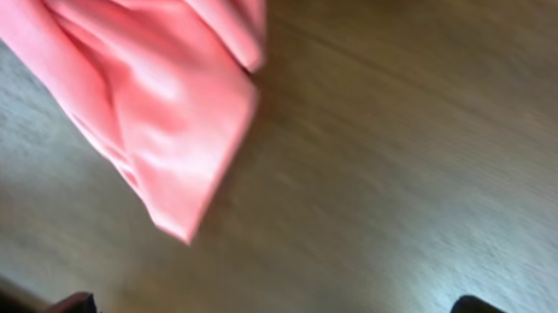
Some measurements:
In this image, the depth of the spot at pixel (272, 266) is roughly 8.2 inches.
In this image, the depth of the spot at pixel (210, 81) is roughly 6.8 inches.
In this image, the depth of the spot at pixel (540, 205) is roughly 6.4 inches.
In this image, the depth of the spot at pixel (483, 295) is roughly 7.2 inches.
In this image, the depth of the spot at pixel (24, 236) is roughly 9.8 inches.
In this image, the depth of the spot at pixel (411, 19) is roughly 6.1 inches.
In camera coordinates, the spot at pixel (134, 4) has a depth of 6.9 inches.
In the real scene, the spot at pixel (483, 295) and the spot at pixel (210, 81) are separated by 6.3 inches, point to point.
